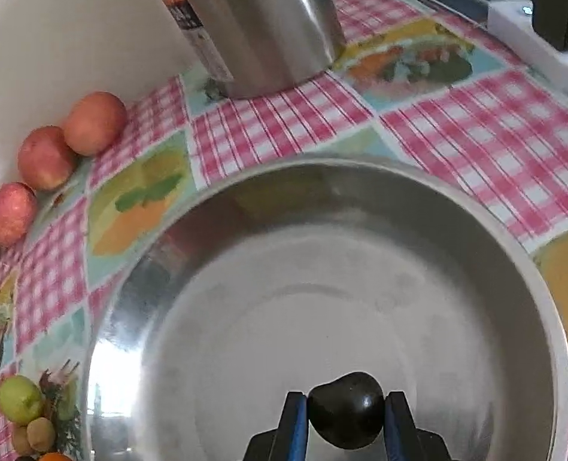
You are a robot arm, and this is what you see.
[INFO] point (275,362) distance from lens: 6.8 inches.
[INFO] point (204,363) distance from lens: 7.3 inches.
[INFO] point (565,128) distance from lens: 7.1 inches.
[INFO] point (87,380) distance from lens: 6.8 inches.
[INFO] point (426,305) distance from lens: 6.1 inches.
